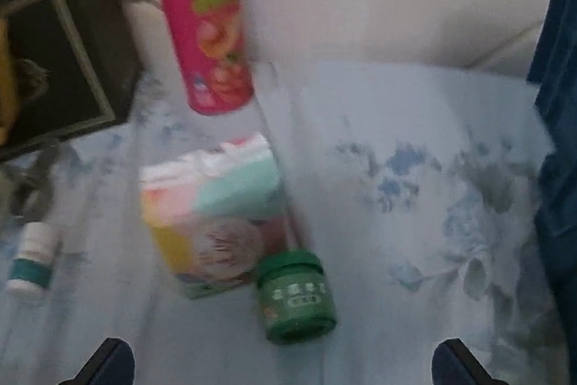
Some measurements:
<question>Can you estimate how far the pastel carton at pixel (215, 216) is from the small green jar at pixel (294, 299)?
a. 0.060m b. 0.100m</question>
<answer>a. 0.060m</answer>
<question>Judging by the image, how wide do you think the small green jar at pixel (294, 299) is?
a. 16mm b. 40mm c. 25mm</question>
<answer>b. 40mm</answer>
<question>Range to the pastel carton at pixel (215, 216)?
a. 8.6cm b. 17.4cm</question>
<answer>b. 17.4cm</answer>
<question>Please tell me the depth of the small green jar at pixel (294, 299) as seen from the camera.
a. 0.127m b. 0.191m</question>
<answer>b. 0.191m</answer>
